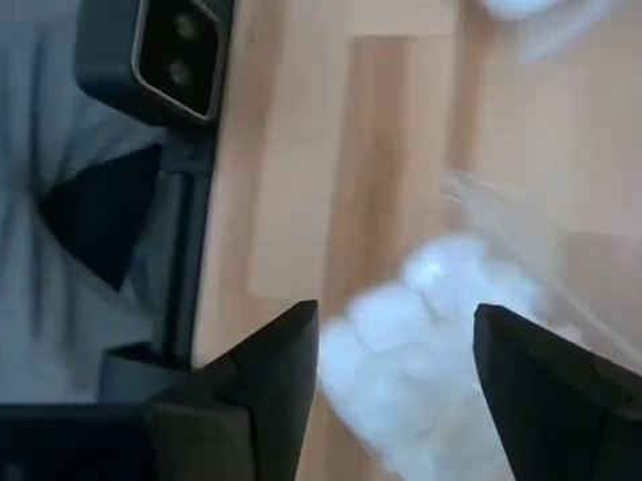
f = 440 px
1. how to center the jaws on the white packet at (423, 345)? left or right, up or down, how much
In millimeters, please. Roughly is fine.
14 millimeters to the right, 33 millimeters down
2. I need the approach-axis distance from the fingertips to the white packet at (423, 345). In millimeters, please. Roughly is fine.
around 36 millimeters
